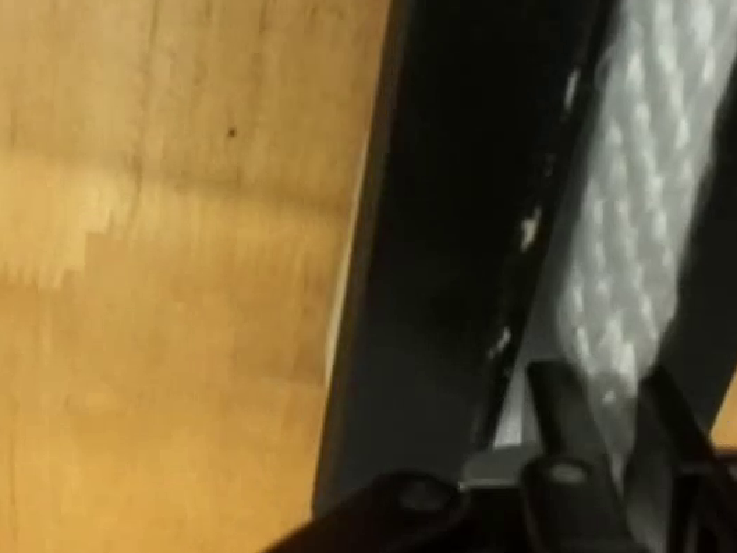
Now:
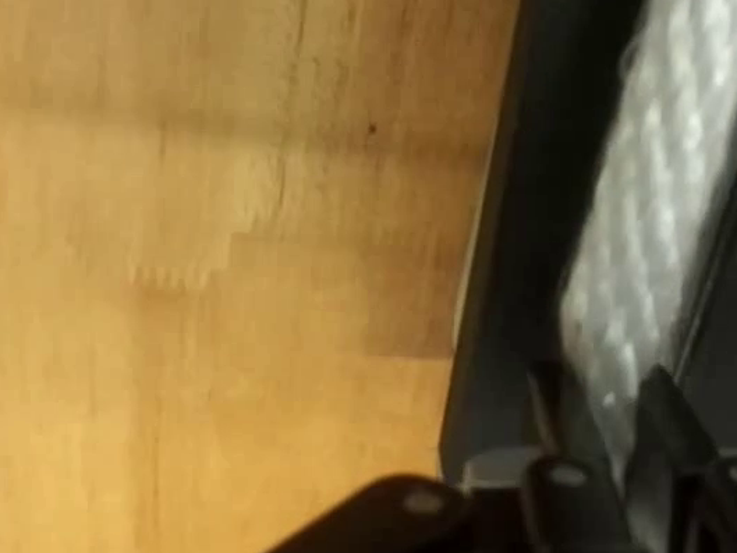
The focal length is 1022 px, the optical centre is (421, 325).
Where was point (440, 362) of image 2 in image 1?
[313, 389]
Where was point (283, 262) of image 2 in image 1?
[142, 267]
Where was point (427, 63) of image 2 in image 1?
[289, 66]
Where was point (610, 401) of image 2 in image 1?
on the gripper
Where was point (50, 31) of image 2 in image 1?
out of view
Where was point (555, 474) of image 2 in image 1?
on the gripper
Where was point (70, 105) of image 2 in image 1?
out of view
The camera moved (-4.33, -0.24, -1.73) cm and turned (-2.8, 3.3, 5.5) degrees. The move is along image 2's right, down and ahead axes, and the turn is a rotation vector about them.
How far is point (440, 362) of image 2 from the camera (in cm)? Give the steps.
Same point in image 1: (313, 389)
Lens distortion: small
With the camera's turn undone = (313, 389) rotated by (2.8, -3.3, -5.5) degrees = (258, 352)
Disparity in x = 258 - 440 = -182 px
Pixels from centre = 258 - 421 = -163 px
Depth = (focal length * move right - pixels from centre * move ahead) / disparity = (1022 * (-4.33) - (-163) * (-1.73)) / (-182) = (-4425.26 - 281.99) / (-182) = -4707.25 / (-182) = 25.9 cm
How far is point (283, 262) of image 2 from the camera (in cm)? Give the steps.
Same point in image 1: (142, 267)
Lens distortion: small
With the camera's turn undone = (142, 267) rotated by (2.8, -3.3, -5.5) degrees = (70, 246)
Disparity in x = 70 - 283 = -213 px
Pixels from centre = 70 - 421 = -351 px
Depth = (focal length * move right - pixels from centre * move ahead) / disparity = (1022 * (-4.33) - (-351) * (-1.73)) / (-213) = (-4425.26 - 607.23) / (-213) = -5032.49 / (-213) = 23.6 cm
